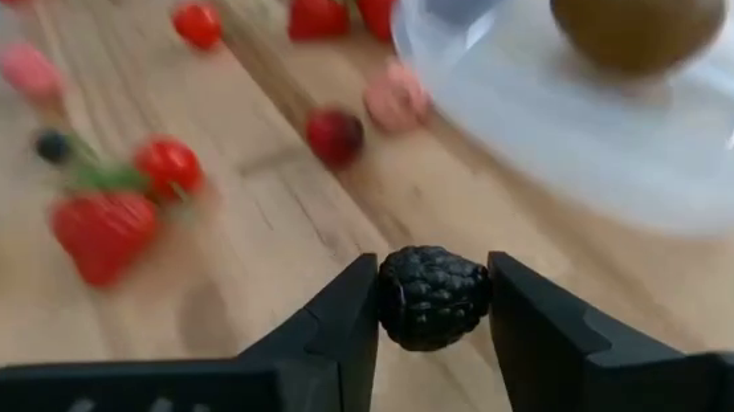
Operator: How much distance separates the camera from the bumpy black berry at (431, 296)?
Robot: 90 mm
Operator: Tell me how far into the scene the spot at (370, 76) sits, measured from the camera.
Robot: 209 mm
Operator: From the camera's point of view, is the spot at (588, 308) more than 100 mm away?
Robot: no
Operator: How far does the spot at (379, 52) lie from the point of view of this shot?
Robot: 220 mm
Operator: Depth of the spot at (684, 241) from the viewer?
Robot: 133 mm
